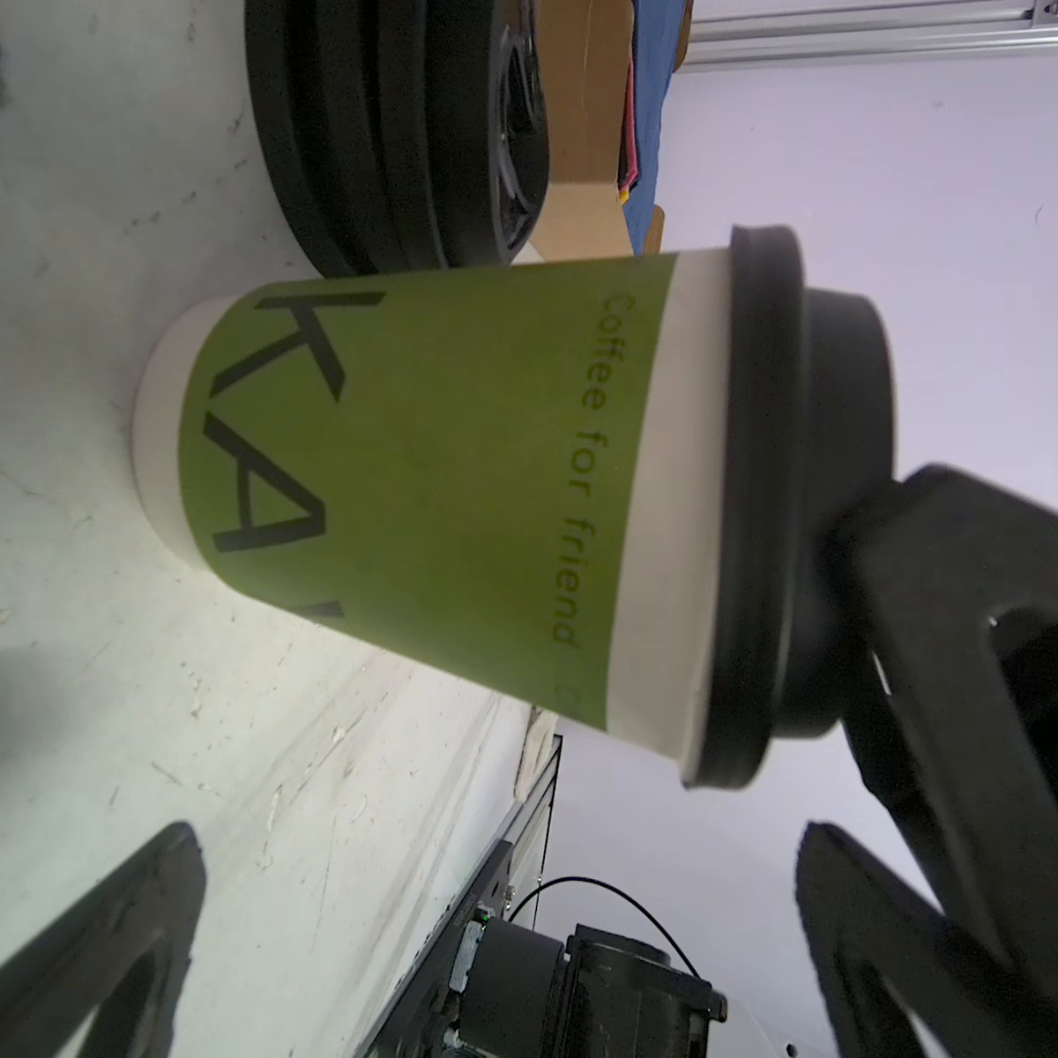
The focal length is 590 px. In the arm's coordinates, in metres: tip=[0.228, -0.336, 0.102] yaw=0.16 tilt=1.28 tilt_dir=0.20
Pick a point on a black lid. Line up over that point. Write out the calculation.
Black lid: at (813, 513)
Spot straight below the gripper: (104, 743)
Offset right in the image ≈ 0.012 m
Offset up in the image ≈ 0.056 m
Image right, in the arm's axes = (cos(yaw), sin(yaw)) = (cos(0.16), sin(0.16)) = (0.987, 0.159)
Image up, in the arm's axes = (-sin(yaw), cos(yaw)) = (-0.159, 0.987)
Move = offset right · image right + offset up · image up = 0.012 · (0.987, 0.159) + 0.056 · (-0.159, 0.987) = (0.003, 0.057) m
Target = tip + move = (0.228, -0.336) + (0.003, 0.057) = (0.231, -0.279) m
Distance to move = √(0.003² + 0.057²) = 0.057 m
Lined up already (within 0.02 m)? 0.057 ≥ 0.02, so no
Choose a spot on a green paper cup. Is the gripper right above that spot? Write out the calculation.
Green paper cup: at (429, 478)
Spot straight below the gripper: (104, 743)
Offset right in the image ≈ 0.012 m
Offset up in the image ≈ 0.055 m
Image right, in the arm's axes = (cos(yaw), sin(yaw)) = (cos(0.16), sin(0.16)) = (0.987, 0.159)
Image up, in the arm's axes = (-sin(yaw), cos(yaw)) = (-0.159, 0.987)
Move = offset right · image right + offset up · image up = 0.012 · (0.987, 0.159) + 0.055 · (-0.159, 0.987) = (0.003, 0.056) m
Target = tip + move = (0.228, -0.336) + (0.003, 0.056) = (0.231, -0.280) m
Distance to move = √(0.003² + 0.056²) = 0.056 m
Lined up (within 0.02 m)? 0.056 ≥ 0.02, so no
